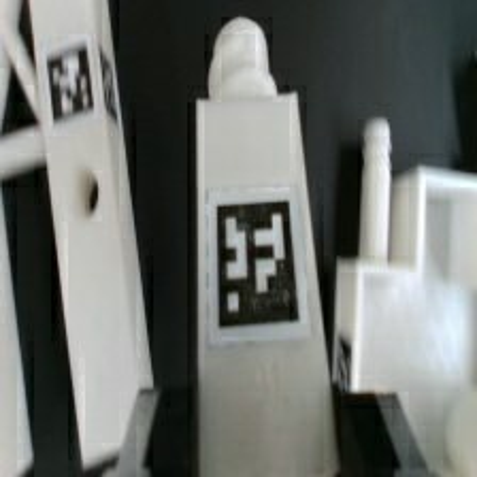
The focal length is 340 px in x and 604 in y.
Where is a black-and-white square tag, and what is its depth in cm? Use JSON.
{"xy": [69, 71], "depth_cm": 16.5}
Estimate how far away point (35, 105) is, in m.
0.174
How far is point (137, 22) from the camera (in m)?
0.197
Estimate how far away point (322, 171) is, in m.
0.202
